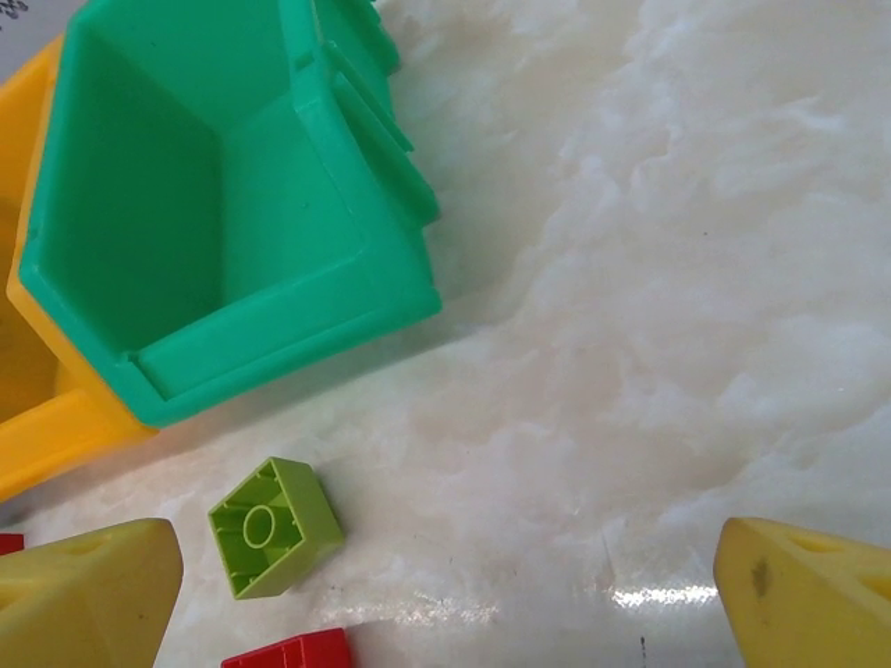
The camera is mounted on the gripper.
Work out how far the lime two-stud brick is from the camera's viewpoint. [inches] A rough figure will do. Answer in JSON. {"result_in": 7}
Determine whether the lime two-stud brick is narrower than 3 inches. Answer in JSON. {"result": true}
